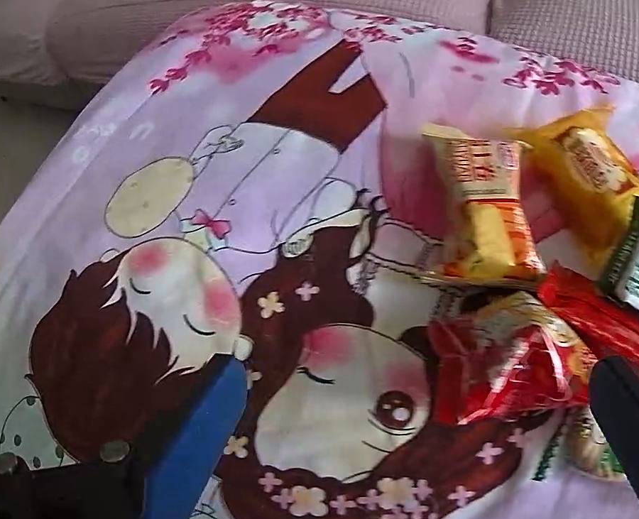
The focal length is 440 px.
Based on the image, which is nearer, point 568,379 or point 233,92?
point 568,379

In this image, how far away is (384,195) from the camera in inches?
9.87

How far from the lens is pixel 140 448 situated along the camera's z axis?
0.257 ft

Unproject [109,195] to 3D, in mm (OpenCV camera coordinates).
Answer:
(-152, -42, 283)

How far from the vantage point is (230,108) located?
12.05 inches

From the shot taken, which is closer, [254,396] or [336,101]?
[254,396]

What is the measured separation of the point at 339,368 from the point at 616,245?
15.7 cm

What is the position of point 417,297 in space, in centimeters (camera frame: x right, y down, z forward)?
(5.1, 2.0, 22.4)

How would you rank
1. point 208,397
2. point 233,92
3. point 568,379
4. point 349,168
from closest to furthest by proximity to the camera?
point 208,397 < point 568,379 < point 349,168 < point 233,92

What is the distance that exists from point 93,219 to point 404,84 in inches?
9.48

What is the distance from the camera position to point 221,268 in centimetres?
24.6

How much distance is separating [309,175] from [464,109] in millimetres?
118

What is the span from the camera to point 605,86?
0.274 metres

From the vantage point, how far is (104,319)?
24.2cm

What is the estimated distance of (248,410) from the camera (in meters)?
0.213

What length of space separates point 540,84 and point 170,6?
18.97 inches

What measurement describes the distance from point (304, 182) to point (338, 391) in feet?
0.402

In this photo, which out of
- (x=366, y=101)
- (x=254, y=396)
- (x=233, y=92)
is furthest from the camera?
(x=233, y=92)

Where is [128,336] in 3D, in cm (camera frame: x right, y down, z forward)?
(-11.3, 4.5, 23.6)

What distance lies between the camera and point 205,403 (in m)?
0.096

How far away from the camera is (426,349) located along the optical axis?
0.211 metres

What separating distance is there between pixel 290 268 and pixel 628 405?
0.187 metres
